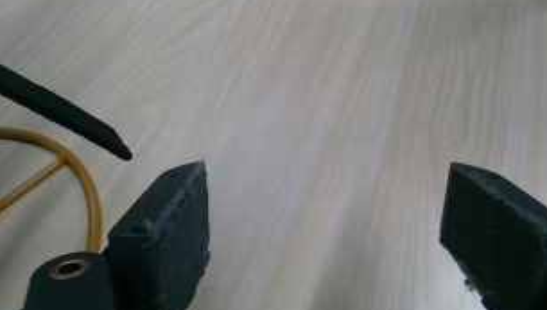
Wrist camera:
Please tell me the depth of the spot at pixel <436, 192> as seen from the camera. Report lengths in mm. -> 179 millimeters
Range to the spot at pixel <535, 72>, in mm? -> 223 millimeters
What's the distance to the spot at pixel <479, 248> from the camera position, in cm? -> 9 centimeters
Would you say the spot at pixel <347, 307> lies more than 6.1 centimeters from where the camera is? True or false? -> true
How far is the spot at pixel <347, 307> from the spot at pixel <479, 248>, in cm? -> 8 centimeters
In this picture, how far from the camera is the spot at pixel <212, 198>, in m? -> 0.19 meters
